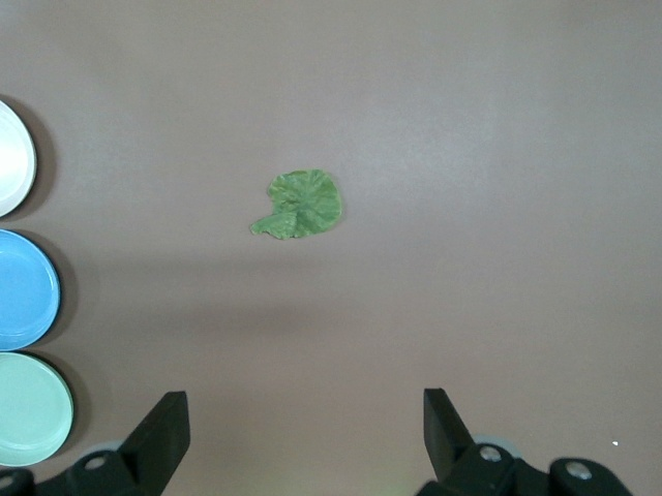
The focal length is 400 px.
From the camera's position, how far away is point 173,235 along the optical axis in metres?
0.634

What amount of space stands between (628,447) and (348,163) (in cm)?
66.7

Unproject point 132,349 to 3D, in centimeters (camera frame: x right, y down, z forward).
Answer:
(-33.2, 16.6, 65.9)

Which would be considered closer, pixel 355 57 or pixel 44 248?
pixel 355 57

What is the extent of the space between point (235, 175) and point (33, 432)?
553mm

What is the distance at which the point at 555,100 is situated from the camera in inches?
23.56

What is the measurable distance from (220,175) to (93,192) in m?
0.206

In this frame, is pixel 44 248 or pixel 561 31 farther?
pixel 44 248

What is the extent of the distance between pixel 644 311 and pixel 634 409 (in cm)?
16.8

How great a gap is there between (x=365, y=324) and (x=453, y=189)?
0.255m

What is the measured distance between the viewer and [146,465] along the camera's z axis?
116 millimetres

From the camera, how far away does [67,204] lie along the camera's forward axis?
2.065 ft

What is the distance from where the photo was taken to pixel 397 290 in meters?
0.640

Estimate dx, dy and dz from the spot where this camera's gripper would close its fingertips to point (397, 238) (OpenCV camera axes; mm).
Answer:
(111, -78, 465)

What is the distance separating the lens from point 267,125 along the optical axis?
610mm

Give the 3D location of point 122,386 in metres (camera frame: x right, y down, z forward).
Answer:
(-0.354, 0.231, 0.667)

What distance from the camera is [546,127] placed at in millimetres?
604

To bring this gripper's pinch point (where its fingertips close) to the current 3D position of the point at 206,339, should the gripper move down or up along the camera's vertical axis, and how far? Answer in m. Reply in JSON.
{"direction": "down", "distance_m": 0.088}

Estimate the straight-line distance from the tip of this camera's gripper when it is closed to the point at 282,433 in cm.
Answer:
57.3

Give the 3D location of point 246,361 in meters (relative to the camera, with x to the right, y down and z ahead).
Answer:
(-0.143, 0.184, 0.658)

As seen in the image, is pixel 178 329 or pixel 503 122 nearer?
pixel 503 122

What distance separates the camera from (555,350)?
0.649 meters

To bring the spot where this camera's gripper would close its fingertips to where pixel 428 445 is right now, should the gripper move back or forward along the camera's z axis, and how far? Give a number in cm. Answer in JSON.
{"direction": "back", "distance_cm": 2.2}

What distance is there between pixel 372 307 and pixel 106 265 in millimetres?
435

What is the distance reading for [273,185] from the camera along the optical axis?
62.1cm
